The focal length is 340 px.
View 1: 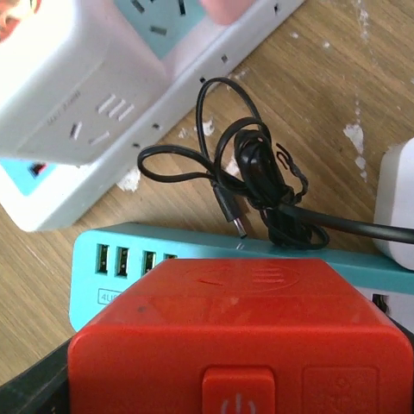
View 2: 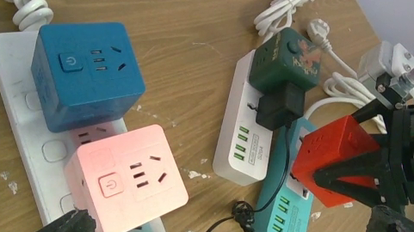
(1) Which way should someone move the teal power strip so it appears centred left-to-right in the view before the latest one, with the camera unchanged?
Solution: right
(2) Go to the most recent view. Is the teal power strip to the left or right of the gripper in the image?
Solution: right
